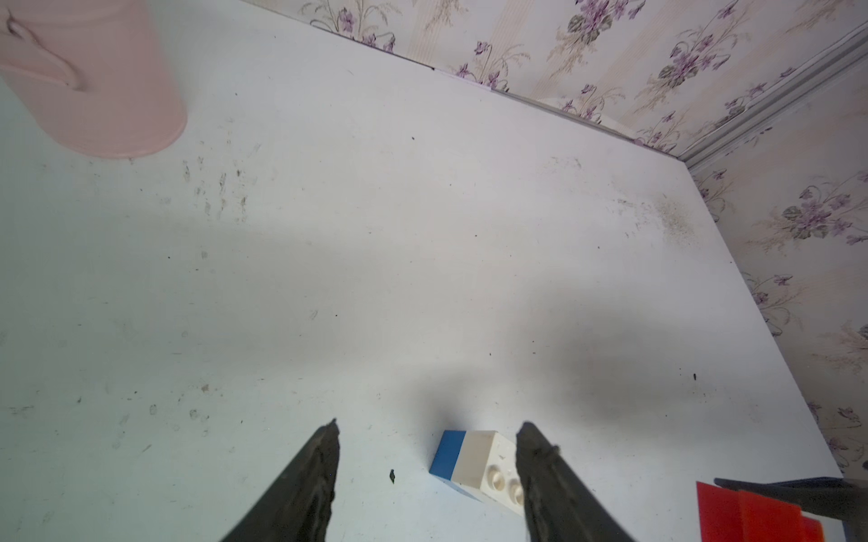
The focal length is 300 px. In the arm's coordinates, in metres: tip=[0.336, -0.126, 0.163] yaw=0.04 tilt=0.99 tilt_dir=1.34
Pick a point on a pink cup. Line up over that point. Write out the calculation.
Pink cup: at (94, 85)
Where the gripper would land: (350, 434)
Gap right in the picture ≈ -0.191 m
Gap up in the picture ≈ 0.187 m
Picture right, in the arm's axes = (cos(yaw), sin(yaw)) = (cos(0.04), sin(0.04)) = (0.999, 0.040)
Picture up, in the arm's axes = (-sin(yaw), cos(yaw)) = (-0.040, 0.999)
Move = gap right × picture right + gap up × picture up = -0.191 × (0.999, 0.040) + 0.187 × (-0.040, 0.999) = (-0.198, 0.179) m
Goal = tip + move = (0.336, -0.126) + (-0.198, 0.179) = (0.138, 0.053) m
Length of the move = √((-0.198)² + 0.179²) = 0.267 m
Lined up before the move (within 0.02 m)? 0.267 ≥ 0.02, so no
